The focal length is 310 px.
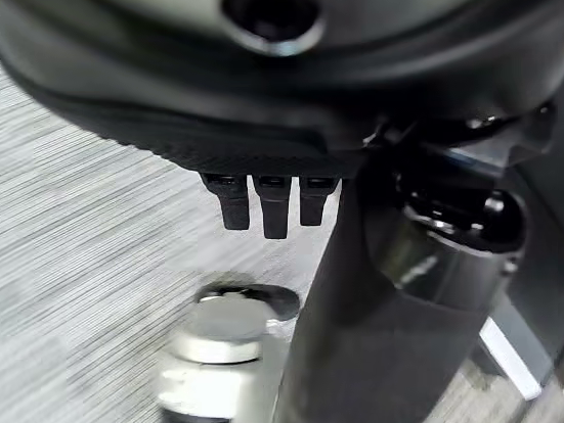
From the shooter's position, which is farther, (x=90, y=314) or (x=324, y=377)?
(x=90, y=314)

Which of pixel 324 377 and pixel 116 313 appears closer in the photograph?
pixel 324 377

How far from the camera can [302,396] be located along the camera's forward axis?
0.381ft

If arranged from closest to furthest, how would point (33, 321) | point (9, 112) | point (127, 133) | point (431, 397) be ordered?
point (127, 133) < point (431, 397) < point (33, 321) < point (9, 112)

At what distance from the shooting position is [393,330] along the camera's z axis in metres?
0.09

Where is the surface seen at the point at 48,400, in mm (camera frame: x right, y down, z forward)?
(-390, 317, 531)

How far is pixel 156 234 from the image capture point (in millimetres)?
625

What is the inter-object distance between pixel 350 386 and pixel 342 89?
95 millimetres

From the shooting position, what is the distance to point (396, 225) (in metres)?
0.07

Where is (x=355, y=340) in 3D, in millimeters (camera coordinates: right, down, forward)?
(24, 41, 94)

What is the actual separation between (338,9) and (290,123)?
2.3cm

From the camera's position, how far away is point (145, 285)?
599mm

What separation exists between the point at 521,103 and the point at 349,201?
0.139 feet

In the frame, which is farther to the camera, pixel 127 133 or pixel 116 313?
pixel 116 313

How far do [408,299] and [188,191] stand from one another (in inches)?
24.52

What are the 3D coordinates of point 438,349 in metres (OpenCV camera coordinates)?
(0.045, 0.040, 0.082)

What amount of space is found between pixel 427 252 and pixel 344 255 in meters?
0.02

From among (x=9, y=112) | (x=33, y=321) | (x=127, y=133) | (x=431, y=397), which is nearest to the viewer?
(x=127, y=133)

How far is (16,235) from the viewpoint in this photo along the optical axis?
58.4 centimetres

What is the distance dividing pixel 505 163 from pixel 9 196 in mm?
751

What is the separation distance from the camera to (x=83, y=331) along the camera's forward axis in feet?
1.85

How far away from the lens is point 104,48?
5.6 centimetres

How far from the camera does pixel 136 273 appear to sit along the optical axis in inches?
23.68
